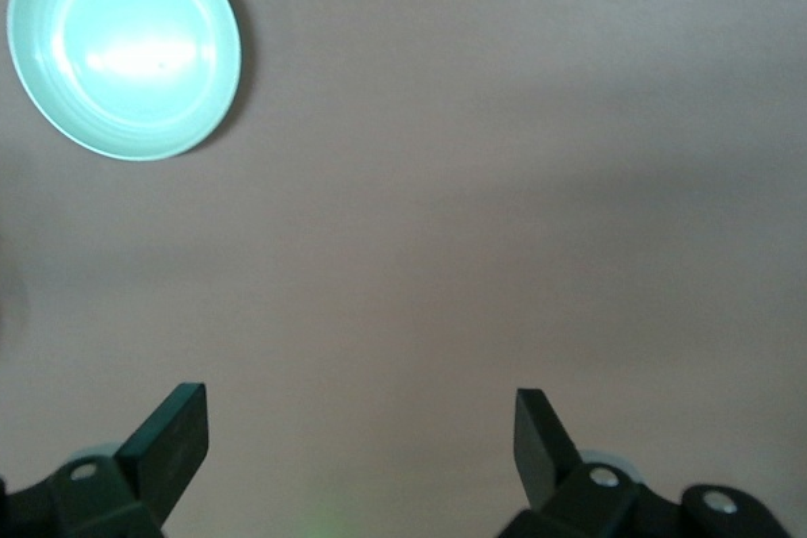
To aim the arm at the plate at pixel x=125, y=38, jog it 24 cm left and 20 cm up.
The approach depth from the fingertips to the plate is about 33 cm.
